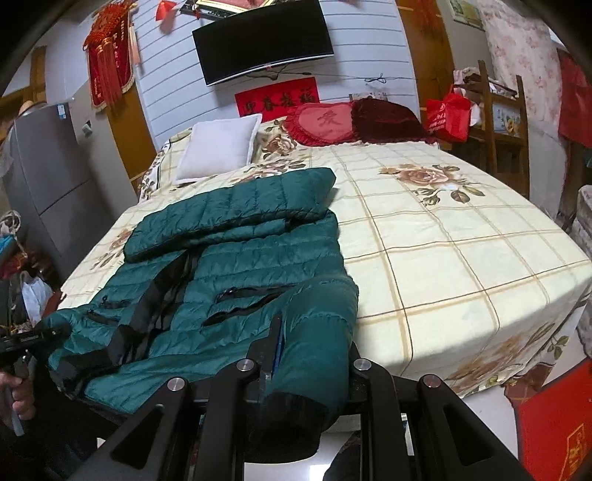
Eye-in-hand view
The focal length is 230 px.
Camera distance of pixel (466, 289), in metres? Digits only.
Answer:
0.202
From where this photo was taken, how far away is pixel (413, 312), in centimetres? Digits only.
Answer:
20.2
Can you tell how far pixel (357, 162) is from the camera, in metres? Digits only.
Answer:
0.621
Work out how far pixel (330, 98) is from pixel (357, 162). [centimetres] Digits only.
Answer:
81.1
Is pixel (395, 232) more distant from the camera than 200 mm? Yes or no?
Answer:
yes
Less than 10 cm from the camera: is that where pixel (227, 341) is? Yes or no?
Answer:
no
